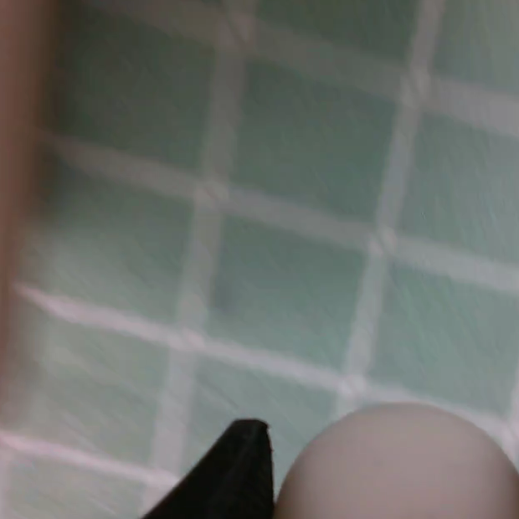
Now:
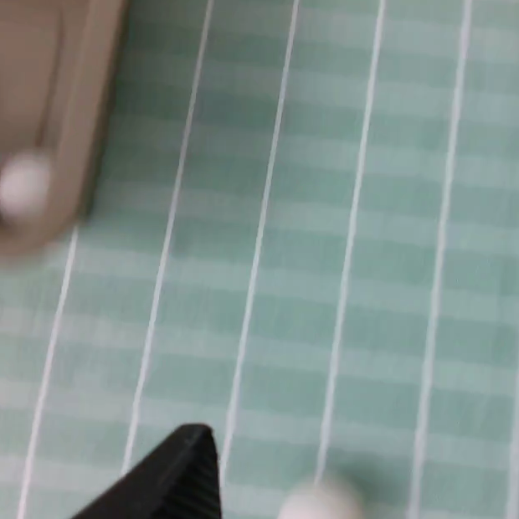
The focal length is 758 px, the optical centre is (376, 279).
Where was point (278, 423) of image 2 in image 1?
out of view
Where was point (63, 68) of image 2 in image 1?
out of view
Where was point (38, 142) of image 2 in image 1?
out of view
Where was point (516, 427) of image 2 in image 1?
out of view
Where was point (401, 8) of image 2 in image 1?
out of view
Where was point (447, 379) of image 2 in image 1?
out of view
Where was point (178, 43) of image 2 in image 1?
out of view
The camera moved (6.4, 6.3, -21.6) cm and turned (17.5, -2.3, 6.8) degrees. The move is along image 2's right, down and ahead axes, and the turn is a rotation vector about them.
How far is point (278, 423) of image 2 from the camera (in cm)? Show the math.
Match in image 1: out of view, so can't triangulate
Estimated depth ≈ 38.5 cm
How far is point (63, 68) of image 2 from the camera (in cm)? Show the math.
Match in image 1: out of view, so can't triangulate
Estimated depth ≈ 42.3 cm
